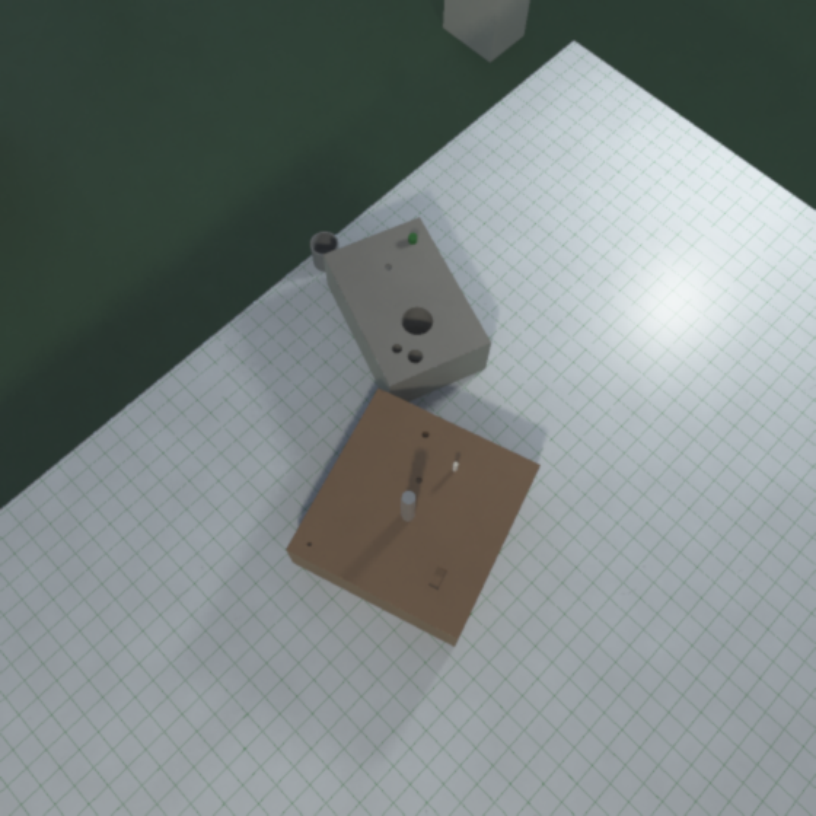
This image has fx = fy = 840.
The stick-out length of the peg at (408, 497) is 7 cm.
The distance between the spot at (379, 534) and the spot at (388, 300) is 28 cm.
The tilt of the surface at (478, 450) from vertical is 90 degrees.
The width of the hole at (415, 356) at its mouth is 2 cm.
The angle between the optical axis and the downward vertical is 23 degrees.
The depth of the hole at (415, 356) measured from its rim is 3 cm.
